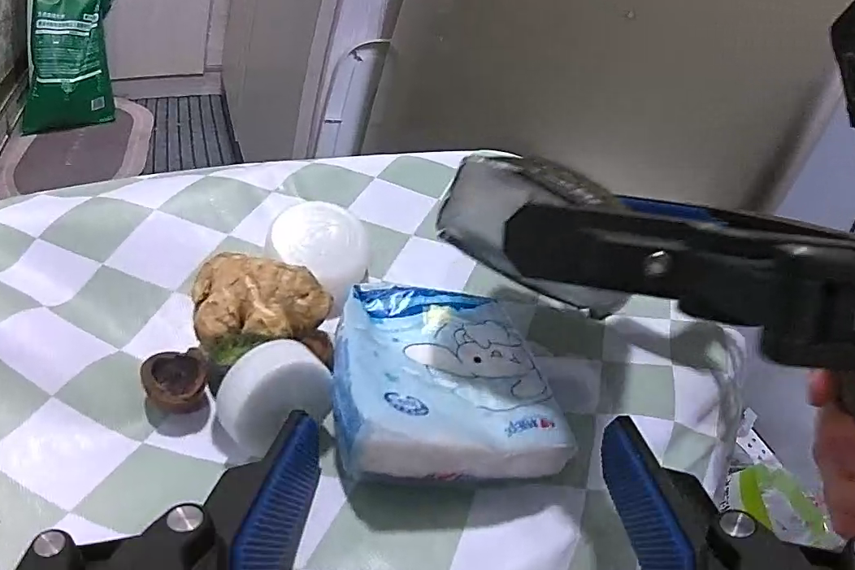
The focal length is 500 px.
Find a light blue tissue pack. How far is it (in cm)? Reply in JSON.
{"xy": [447, 388], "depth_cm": 12.0}
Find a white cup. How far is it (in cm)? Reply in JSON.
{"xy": [318, 241], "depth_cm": 17.6}
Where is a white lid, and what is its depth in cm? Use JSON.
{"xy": [268, 396], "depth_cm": 11.0}
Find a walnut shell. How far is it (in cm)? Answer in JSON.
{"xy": [175, 376], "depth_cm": 12.4}
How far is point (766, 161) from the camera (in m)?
0.188
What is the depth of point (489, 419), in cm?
11.6
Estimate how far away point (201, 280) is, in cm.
14.3
